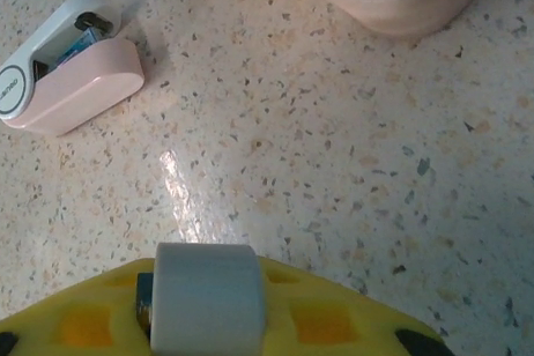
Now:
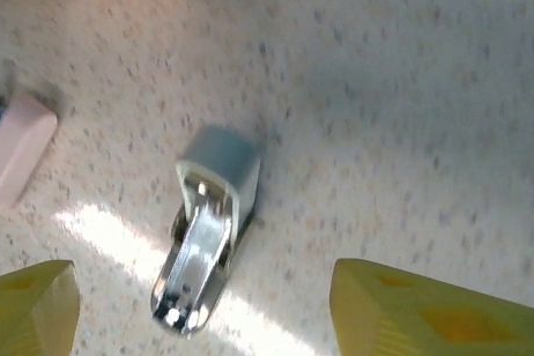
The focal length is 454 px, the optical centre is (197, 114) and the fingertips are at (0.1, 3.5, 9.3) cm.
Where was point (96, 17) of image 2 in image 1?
out of view
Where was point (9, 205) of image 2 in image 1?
[56, 134]
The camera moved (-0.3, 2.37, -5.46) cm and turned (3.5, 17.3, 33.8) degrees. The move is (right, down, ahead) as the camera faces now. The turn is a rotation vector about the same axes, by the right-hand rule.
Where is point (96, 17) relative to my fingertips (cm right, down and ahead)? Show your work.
In image 1: out of view, so can't triangulate
Depth by eye ≈ 22.0 cm
Right of the camera = (x - centre x) · depth / focal length = (96 - 197) · 22.0 / 454 = -4.9 cm
Down from the camera = (y - centre y) · depth / focal length = (17 - 114) · 22.0 / 454 = -4.7 cm
From the fingertips = (right, down, depth) - fingertips = (-4.9, -4.7, 22.0) - (0.1, 3.5, 9.3) = (-5.0, -8.2, 12.7) cm
Between the fingers? no
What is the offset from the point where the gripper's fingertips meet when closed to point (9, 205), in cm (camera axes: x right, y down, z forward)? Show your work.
In image 1: (56, 134)
Lens distortion: small
Without the rotation = (56, 134) rotated by (-3.5, -17.3, -33.8) degrees = (-57, 296)
Parallax in y = 296 - 205 = 91 px
Pixels from centre = 296 - 114 = 182 px
Depth = (focal length · move down - pixels from centre · move ahead) / parallax = (454 · 2.37 - 182 · (-5.46)) / 91 = (1075.98 - (-993.72)) / 91 = 2069.7 / 91 = 22.7 cm
Right of the camera = (x - centre x) · depth / focal length = (9 - 197) · 22.7 / 454 = -9.4 cm
Down from the camera = (y - centre y) · depth / focal length = (205 - 114) · 22.7 / 454 = 4.5 cm
From the fingertips = (right, down, depth) - fingertips = (-9.4, 4.5, 22.7) - (0.1, 3.5, 9.3) = (-9.5, 1.0, 13.4) cm
Between the fingers? no
